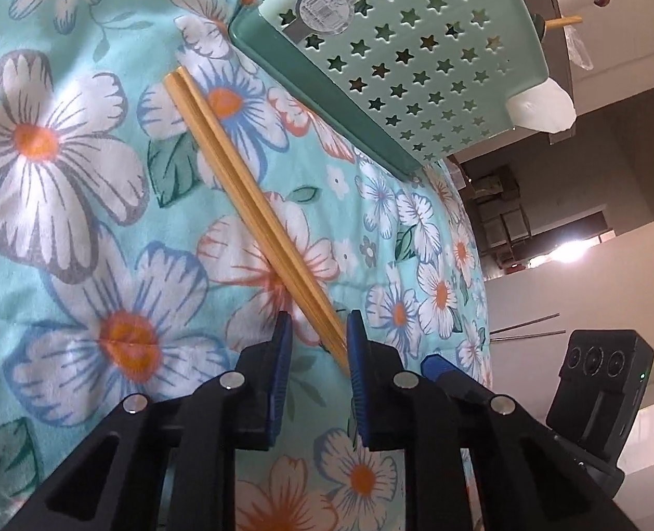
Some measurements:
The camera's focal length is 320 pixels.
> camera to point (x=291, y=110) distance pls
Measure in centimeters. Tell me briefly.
Point (x=291, y=110) lies at roughly 14.9 cm from the camera.
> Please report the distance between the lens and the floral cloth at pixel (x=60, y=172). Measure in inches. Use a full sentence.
Measured from the camera, the floral cloth at pixel (x=60, y=172) is 2.4 in away.
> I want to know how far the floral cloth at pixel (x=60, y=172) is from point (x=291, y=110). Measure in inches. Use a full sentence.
The direct distance between the floral cloth at pixel (x=60, y=172) and point (x=291, y=110) works out to 4.6 in.
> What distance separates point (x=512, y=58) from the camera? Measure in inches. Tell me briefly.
The camera sees point (x=512, y=58) at a depth of 5.1 in.
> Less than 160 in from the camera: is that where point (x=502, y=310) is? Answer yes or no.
yes
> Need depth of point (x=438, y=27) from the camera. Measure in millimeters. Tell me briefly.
The range from the camera to point (x=438, y=27) is 122 mm.
